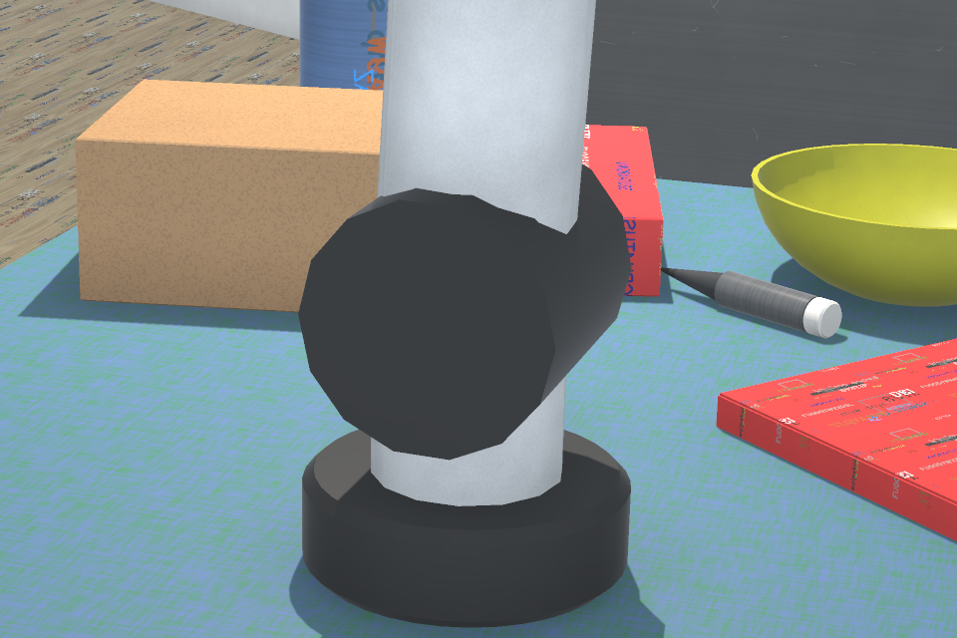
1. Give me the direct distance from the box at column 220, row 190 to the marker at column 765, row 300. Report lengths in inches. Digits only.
10
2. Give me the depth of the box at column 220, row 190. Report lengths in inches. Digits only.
42
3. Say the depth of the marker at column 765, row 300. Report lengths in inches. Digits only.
42
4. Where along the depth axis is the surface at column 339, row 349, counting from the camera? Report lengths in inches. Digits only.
29
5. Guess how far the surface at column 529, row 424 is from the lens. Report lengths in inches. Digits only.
30
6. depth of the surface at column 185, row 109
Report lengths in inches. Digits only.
44
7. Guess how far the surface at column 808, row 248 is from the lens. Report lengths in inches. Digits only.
43
